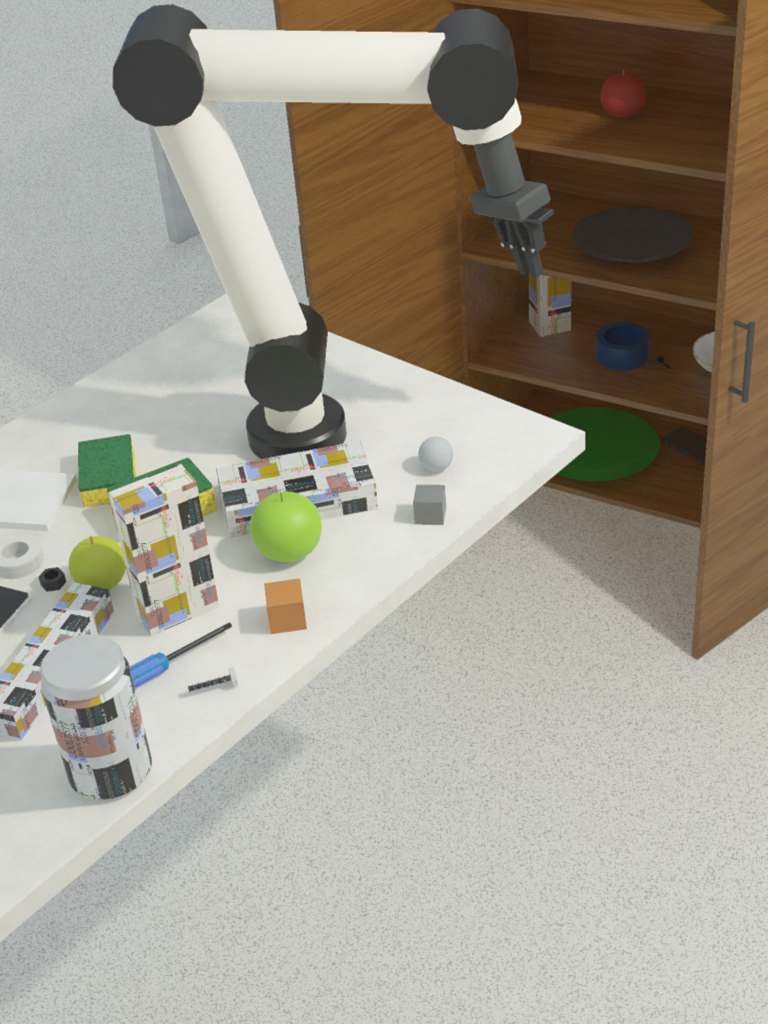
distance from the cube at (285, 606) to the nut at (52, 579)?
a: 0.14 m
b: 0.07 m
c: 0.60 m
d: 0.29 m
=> d
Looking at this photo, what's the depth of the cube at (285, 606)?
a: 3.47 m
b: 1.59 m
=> b
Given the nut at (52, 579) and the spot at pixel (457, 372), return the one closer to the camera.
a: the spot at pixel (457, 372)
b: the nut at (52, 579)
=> b
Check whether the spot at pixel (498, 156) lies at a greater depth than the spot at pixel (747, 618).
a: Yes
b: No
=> b
